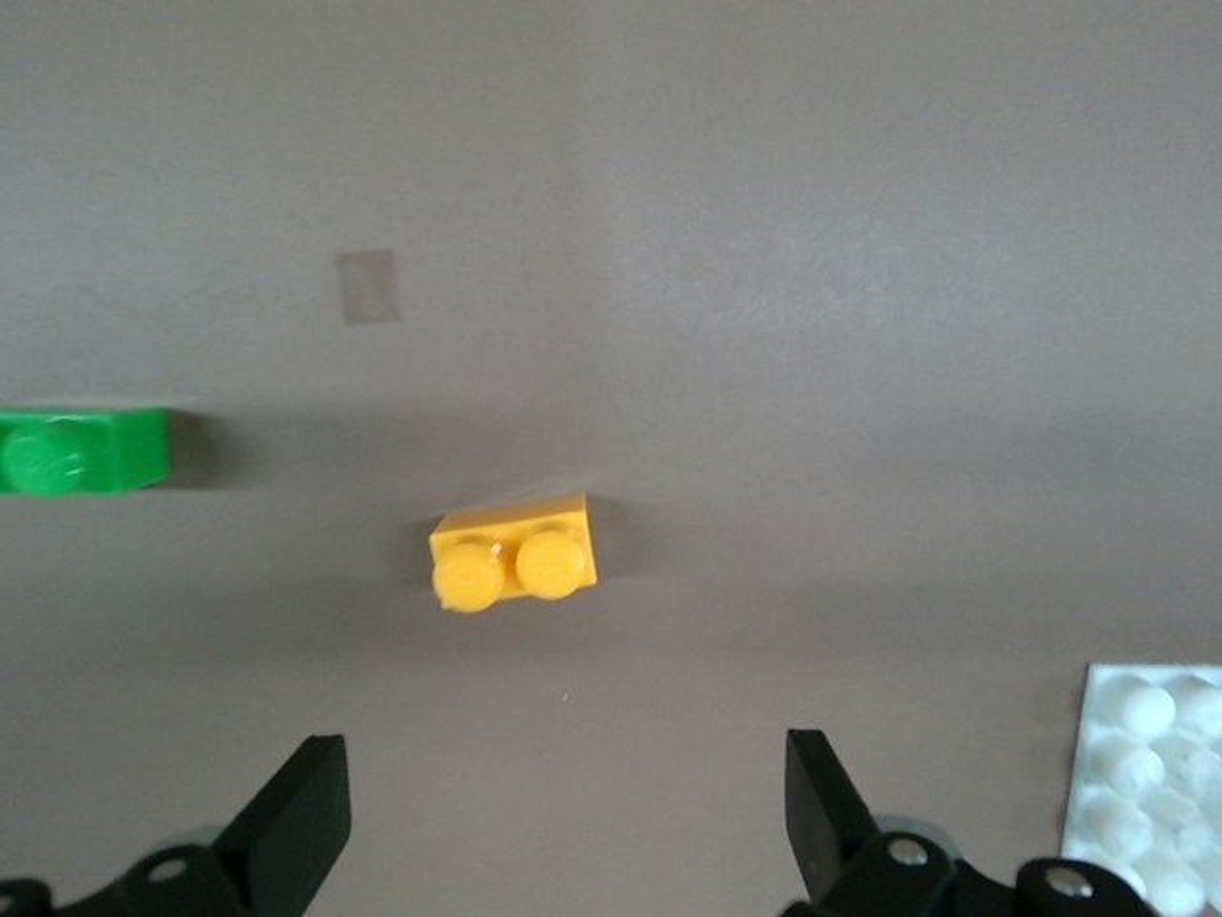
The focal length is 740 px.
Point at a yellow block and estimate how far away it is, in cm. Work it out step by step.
Position in the image: (527, 549)
Endpoints: (434, 567), (591, 543)
Apparent span = sqrt((591 - 434)^2 + (567 - 543)^2) = 159 px
Actual span: about 6.1 cm
Depth = focal length * actual span / apparent span = 740 * 6.1 / 159 = 28.4 cm
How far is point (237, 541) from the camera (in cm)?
31.9
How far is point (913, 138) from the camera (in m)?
0.32
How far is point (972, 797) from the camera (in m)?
0.37
